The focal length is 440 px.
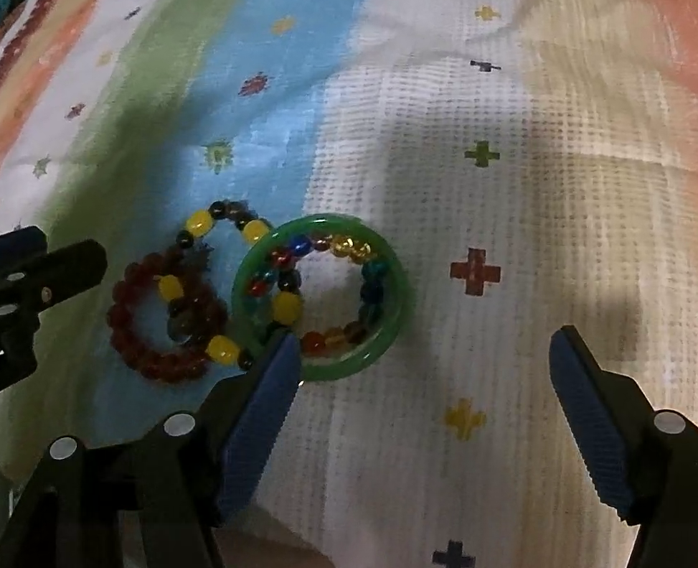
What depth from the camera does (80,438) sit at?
0.202 metres

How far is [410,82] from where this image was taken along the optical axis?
212 millimetres

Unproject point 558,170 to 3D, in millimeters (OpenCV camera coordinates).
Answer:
(92, -50, 175)

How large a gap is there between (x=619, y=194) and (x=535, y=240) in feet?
0.150

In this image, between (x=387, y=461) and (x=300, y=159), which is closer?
(x=387, y=461)

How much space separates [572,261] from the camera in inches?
6.44

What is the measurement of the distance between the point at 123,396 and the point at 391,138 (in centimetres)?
19.0

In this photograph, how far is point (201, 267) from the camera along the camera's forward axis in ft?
0.706

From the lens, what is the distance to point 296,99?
0.230 meters

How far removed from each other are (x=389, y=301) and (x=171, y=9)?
0.331 m

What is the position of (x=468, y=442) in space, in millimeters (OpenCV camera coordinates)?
(42, 60, 153)

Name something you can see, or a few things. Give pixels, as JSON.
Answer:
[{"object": "green bangle", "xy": [388, 327]}]

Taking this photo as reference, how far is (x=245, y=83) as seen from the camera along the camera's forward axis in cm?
25.0

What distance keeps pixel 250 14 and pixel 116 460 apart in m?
0.307

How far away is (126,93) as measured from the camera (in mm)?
286

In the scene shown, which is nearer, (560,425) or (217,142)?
(560,425)

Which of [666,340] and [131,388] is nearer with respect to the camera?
[666,340]

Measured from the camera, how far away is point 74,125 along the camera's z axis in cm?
29.3
